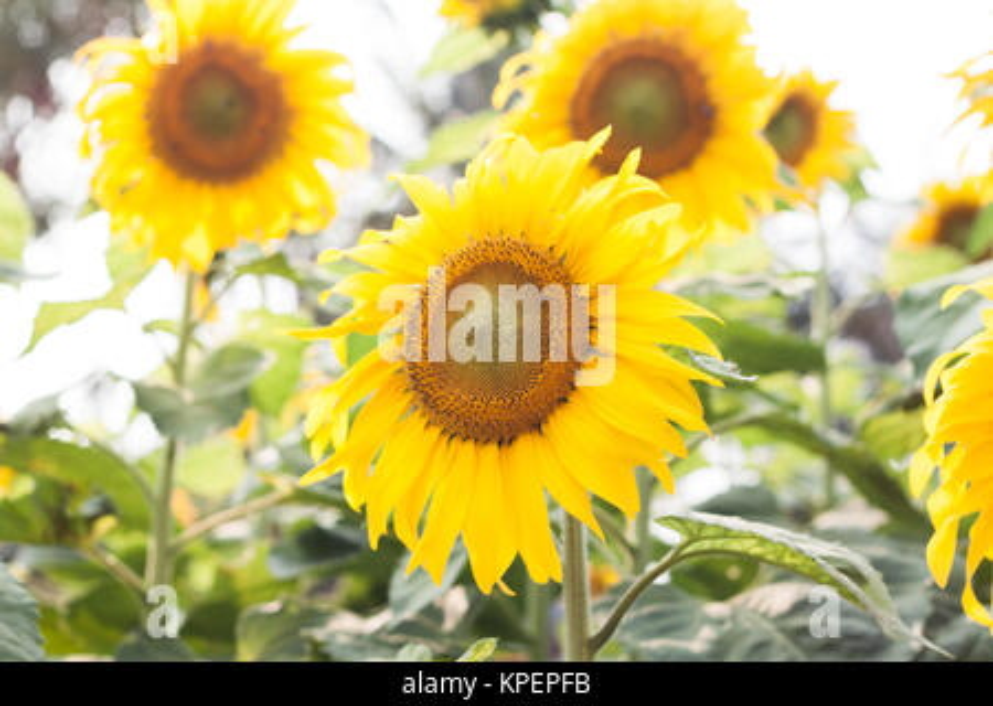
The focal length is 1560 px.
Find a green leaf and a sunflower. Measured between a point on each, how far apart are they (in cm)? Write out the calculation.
Green leaf: pixel (795, 561), depth ~ 67.9 cm
Sunflower: pixel (517, 393), depth ~ 71.1 cm
Offset in the image plane ~ 14.0 cm
Depth offset = 71.1 - 67.9 = 3.2 cm
Straight-line distance = sqrt(offset in the image plane**2 + depth offset**2) = sqrt(14.0**2 + 3.2**2) = 14.4 cm
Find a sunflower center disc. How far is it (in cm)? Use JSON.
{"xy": [495, 343], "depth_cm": 71.3}
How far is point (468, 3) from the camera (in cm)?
106.4
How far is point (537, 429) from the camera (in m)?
0.71
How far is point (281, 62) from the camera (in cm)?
96.1
